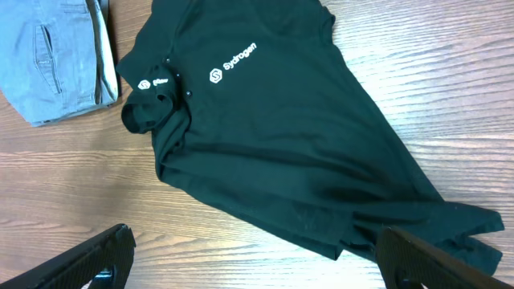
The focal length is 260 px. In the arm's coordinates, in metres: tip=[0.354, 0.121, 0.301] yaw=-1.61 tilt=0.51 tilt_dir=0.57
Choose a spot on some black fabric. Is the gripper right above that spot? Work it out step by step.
Black fabric: at (277, 144)
Going straight down, the gripper lands at: (318, 163)
Offset right in the picture ≈ -0.062 m
Offset up in the picture ≈ 0.030 m
Picture right, in the arm's axes = (cos(yaw), sin(yaw)) = (cos(-1.61), sin(-1.61)) = (-0.039, -0.999)
Picture up, in the arm's axes = (-sin(yaw), cos(yaw)) = (0.999, -0.039)
Move = offset right × picture right + offset up × picture up = -0.062 × (-0.039, -0.999) + 0.030 × (0.999, -0.039) = (0.032, 0.061) m
New position = tip + move = (0.354, 0.121) + (0.032, 0.061) = (0.386, 0.182) m
Distance to move = √(0.032² + 0.061²) = 0.069 m
Lined up (within 0.02 m)? 0.069 ≥ 0.02, so no
